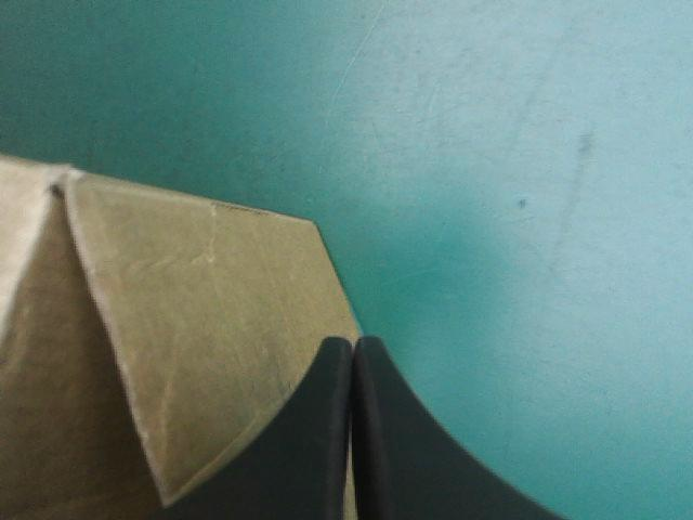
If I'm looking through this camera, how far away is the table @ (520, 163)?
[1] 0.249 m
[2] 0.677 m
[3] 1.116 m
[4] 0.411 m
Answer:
[1] 0.249 m
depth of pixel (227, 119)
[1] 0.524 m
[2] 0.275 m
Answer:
[2] 0.275 m
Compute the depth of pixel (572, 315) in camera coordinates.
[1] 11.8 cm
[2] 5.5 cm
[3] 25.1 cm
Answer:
[3] 25.1 cm
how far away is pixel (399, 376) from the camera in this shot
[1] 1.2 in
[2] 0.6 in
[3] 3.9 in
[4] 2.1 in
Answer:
[3] 3.9 in
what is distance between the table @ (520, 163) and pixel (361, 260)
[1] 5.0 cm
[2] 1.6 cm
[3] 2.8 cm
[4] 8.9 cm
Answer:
[4] 8.9 cm
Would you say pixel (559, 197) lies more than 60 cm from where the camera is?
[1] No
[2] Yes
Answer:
[1] No
